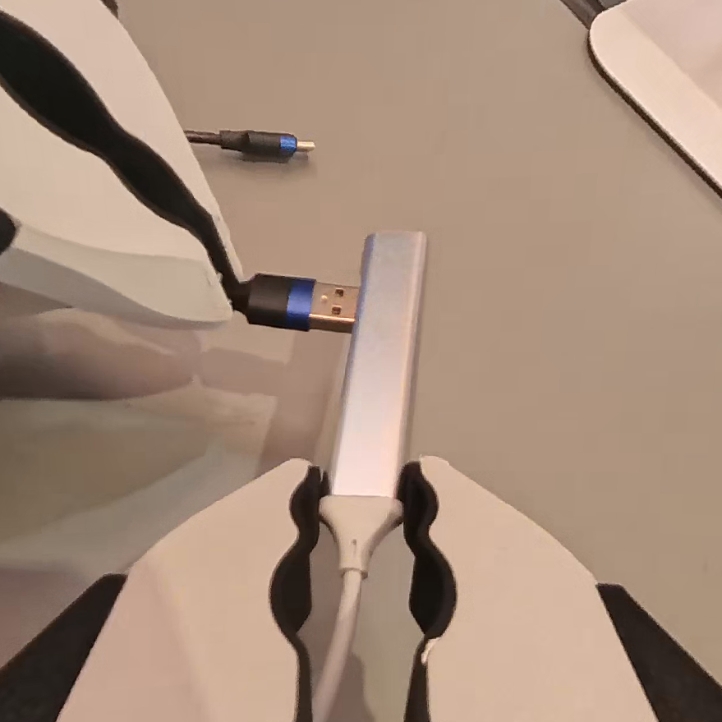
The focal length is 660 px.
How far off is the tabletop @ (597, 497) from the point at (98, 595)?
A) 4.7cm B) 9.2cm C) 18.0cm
C

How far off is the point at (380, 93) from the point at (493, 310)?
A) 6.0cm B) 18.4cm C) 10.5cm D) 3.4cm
C

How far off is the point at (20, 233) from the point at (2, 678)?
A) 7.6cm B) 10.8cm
A

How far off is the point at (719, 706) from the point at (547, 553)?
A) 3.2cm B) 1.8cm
A

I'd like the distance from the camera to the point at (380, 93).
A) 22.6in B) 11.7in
B

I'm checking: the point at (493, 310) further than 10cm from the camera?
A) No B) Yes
B

